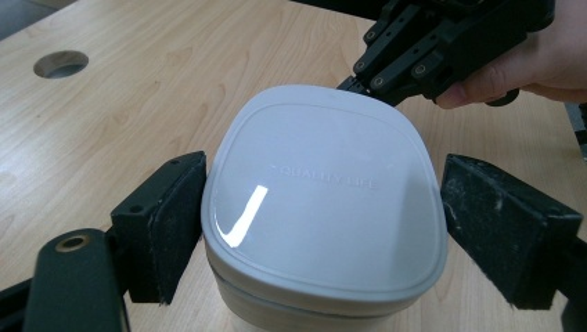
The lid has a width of 6.9 centimetres.
